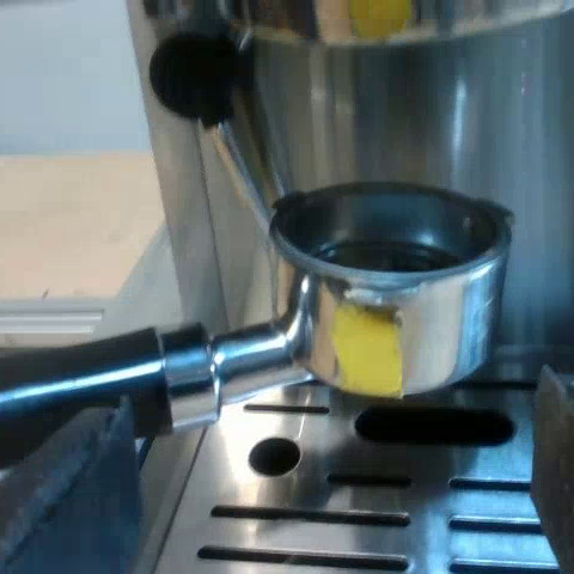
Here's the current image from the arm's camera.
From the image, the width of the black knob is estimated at 2.8 centimeters.
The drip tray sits 24.0 centimeters from the camera.
